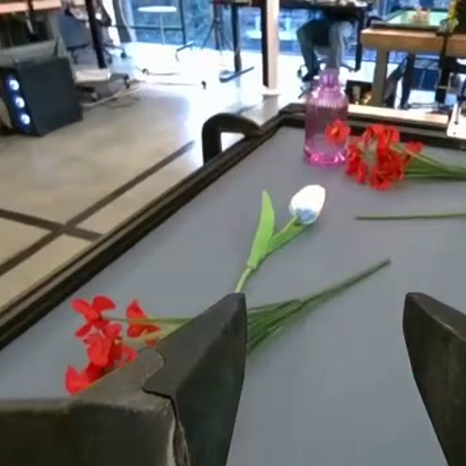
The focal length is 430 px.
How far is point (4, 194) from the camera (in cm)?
248.1
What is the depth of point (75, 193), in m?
2.48
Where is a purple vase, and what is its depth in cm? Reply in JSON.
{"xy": [323, 118], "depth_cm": 59.0}
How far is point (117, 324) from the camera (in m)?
0.31
